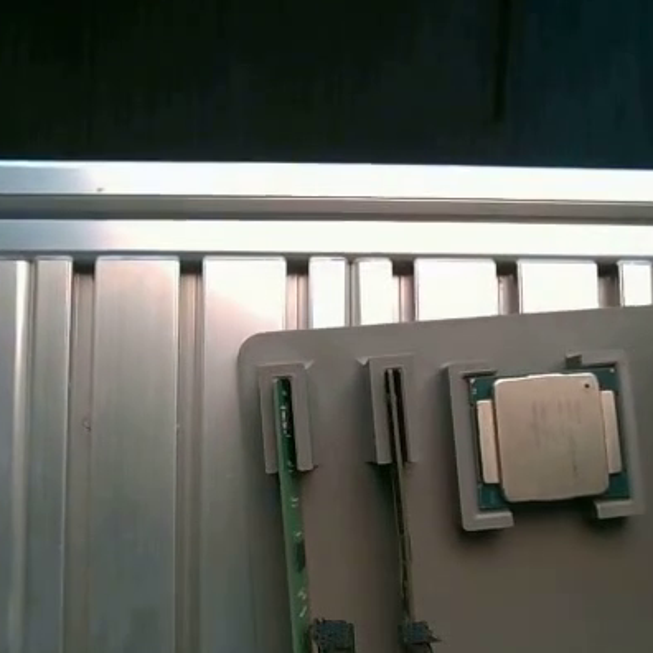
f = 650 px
Prompt: Could you work out how the grey parts tray at x=566, y=597 must move to reach the square silver CPU chip at x=548, y=414, in terms of the camera's left/right, up/down and forward/back? No need to be exact.
Response: left 1 centimetre, then up 7 centimetres, then back 1 centimetre

Prompt: With an aperture of 9.5 centimetres, is the gripper wide enough for the square silver CPU chip?
Response: yes

